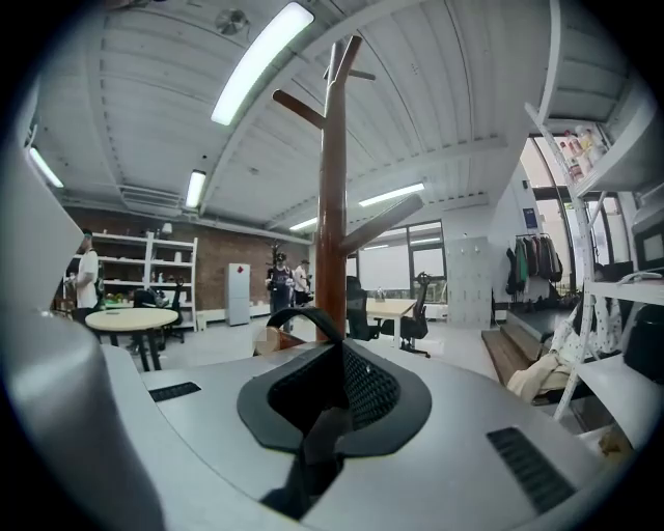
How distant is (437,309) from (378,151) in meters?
3.412

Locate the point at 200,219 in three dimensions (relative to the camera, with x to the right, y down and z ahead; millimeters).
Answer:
(-3321, -1101, 3006)

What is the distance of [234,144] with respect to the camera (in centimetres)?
138.3

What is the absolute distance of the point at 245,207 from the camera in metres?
3.472

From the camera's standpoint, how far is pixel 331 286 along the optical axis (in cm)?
14.6

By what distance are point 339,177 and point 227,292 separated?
4.247m

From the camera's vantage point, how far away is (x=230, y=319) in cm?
326.7

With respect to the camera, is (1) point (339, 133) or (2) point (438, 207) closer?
(1) point (339, 133)

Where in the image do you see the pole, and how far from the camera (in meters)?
(332, 186), 0.156 meters

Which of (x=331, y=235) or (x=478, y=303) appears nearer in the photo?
(x=331, y=235)

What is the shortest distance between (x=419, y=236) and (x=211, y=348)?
199.81 inches

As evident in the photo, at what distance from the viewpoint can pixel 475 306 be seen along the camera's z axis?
7.857 ft

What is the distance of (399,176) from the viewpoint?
2533 mm

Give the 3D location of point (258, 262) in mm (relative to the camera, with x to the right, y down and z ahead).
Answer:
(-2398, -55, 4455)

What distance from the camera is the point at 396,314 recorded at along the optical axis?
150.8 cm

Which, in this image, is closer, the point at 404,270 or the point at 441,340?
the point at 441,340

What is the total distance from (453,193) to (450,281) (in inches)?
77.18

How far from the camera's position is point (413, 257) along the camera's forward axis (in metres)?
3.903
